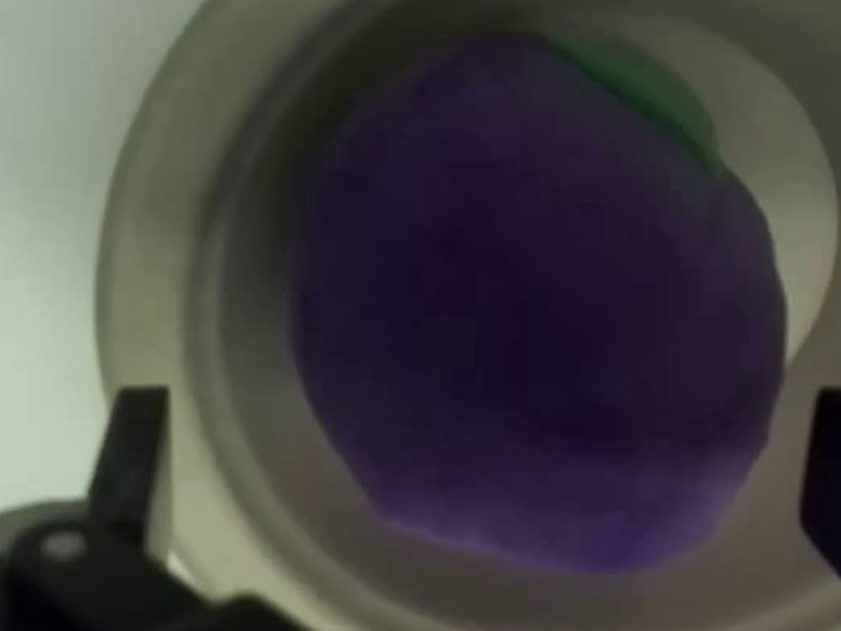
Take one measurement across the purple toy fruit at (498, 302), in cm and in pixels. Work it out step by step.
True size ≈ 7.5 cm
Opposite edges: (306, 169), (745, 474)
Apparent size = √((745 − 306)² + (474 − 169)²) = 535 px
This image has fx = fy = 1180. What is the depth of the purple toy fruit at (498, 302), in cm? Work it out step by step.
Distance = focal length × true size / apparent size = 1180 × 7.5 / 535 = 16.5 cm
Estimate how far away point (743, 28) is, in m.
0.19
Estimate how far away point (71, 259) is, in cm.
22.0
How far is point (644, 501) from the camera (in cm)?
15.9
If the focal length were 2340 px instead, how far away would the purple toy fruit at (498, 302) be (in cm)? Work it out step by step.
Distance = focal length × true size / apparent size = 2340 × 7.5 / 535 = 32.8 cm
